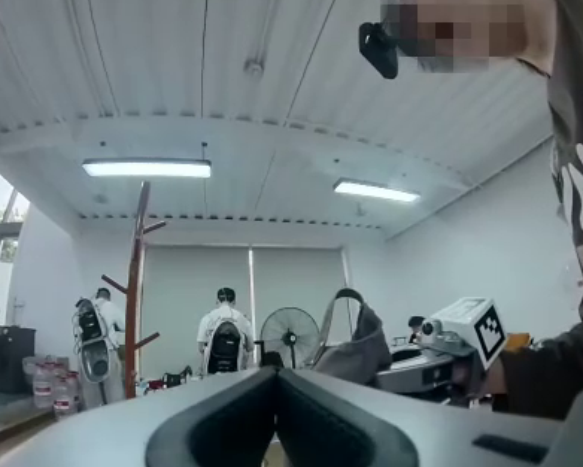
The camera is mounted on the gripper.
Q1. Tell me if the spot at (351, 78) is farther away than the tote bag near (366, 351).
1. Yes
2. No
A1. 1.

